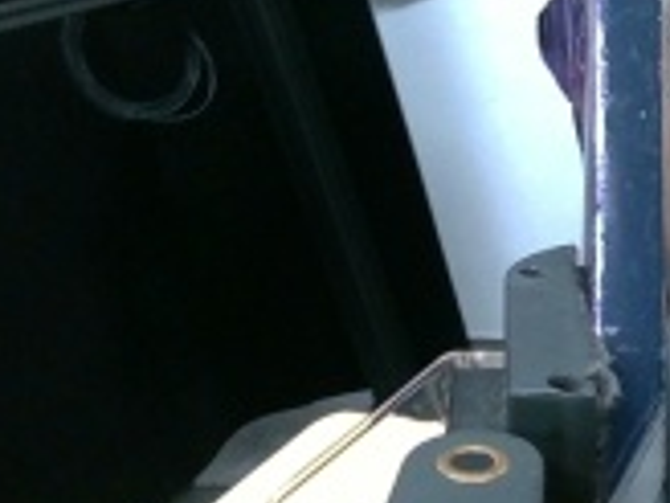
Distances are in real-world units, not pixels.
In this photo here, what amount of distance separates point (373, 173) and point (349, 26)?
29.4 cm

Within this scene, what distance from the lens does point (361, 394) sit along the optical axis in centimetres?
198.2

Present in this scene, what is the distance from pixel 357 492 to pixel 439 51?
1528 mm

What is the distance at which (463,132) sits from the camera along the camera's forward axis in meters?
1.889

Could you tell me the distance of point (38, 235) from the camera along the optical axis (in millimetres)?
1615

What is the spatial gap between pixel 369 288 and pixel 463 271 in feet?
0.935

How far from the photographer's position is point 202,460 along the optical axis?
1.809 metres

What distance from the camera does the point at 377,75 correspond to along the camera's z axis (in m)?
1.798

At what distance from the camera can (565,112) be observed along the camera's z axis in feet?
5.594

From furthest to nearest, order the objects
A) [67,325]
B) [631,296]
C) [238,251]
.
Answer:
[238,251]
[67,325]
[631,296]

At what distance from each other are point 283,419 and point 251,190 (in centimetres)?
47.4

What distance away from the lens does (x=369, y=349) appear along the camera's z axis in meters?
1.916

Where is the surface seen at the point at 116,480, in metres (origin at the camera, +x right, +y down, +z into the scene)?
(-0.376, 0.410, 1.698)

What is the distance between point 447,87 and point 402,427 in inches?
59.10

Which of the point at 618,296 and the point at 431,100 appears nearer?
the point at 618,296

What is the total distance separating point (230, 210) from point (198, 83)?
0.247m

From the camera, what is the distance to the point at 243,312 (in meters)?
1.846

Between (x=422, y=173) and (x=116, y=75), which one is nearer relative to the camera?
(x=116, y=75)

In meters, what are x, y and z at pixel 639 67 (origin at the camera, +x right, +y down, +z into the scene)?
(0.031, -0.019, 0.088)

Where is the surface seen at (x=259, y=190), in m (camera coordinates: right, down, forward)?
(-0.139, -0.122, 1.850)

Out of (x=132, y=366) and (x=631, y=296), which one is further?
(x=132, y=366)

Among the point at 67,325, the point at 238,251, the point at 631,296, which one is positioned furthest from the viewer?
the point at 238,251

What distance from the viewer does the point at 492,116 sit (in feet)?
5.976
